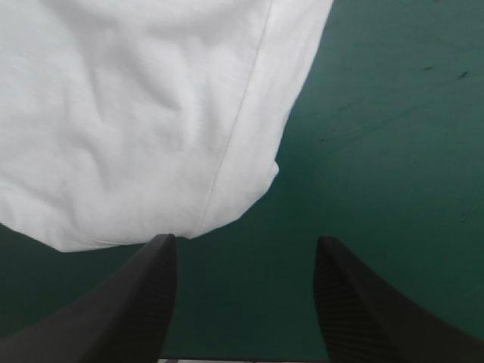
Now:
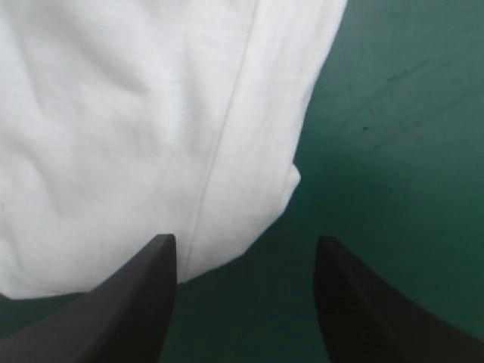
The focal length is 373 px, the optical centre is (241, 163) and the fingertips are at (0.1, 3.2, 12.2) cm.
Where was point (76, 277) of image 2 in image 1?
[119, 233]
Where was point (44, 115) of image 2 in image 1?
[103, 120]
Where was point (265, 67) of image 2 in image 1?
[260, 97]
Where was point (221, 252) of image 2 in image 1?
[225, 215]
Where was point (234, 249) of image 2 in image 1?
[233, 214]
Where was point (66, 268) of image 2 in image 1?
[111, 227]
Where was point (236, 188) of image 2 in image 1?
[238, 173]
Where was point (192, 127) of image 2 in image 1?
[208, 133]
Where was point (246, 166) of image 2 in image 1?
[245, 160]
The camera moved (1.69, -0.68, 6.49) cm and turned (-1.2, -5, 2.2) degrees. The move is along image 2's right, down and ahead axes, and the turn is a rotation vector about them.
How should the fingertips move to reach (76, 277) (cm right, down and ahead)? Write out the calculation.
Match in image 1: (119, 233)
Lens distortion: small
Corrected for the turn = (119, 233) rotated by (1.2, 5, -2.2) degrees = (157, 227)
Disparity in x = 157 - 76 = 81 px
Pixels from centre = 157 - 241 = -84 px
Depth = (focal length · move right - pixels from centre · move ahead) / disparity = (373 · 1.69 - (-84) · 6.49) / 81 = (630.37 - (-545.16)) / 81 = 1175.53 / 81 = 14.5 cm
Right of the camera = (x - centre x) · depth / focal length = (76 - 241) · 14.5 / 373 = -6.4 cm
Down from the camera = (y - centre y) · depth / focal length = (277 - 163) · 14.5 / 373 = 4.4 cm
Offset = (right, down, depth) - fingertips = (-6.4, 4.4, 14.5) - (0.1, 3.2, 12.2) = (-6.5, 1.2, 2.3) cm
Would closing now pinch that exact spot? no
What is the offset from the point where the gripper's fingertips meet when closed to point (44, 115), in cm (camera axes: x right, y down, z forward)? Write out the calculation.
Match in image 1: (103, 120)
Lens distortion: small
Corrected for the turn = (103, 120) rotated by (1.2, 5, -2.2) degrees = (137, 118)
Disparity in x = 137 - 44 = 93 px
Pixels from centre = 137 - 241 = -104 px
Depth = (focal length · move right - pixels from centre · move ahead) / disparity = (373 · 1.69 - (-104) · 6.49) / 93 = (630.37 - (-674.96)) / 93 = 1305.33 / 93 = 14.0 cm
Right of the camera = (x - centre x) · depth / focal length = (44 - 241) · 14.0 / 373 = -7.4 cm
Down from the camera = (y - centre y) · depth / focal length = (115 - 163) · 14.0 / 373 = -1.8 cm
Offset = (right, down, depth) - fingertips = (-7.4, -1.8, 14.0) - (0.1, 3.2, 12.2) = (-7.5, -5.0, 1.8) cm
Would closing now pinch that exact spot? no
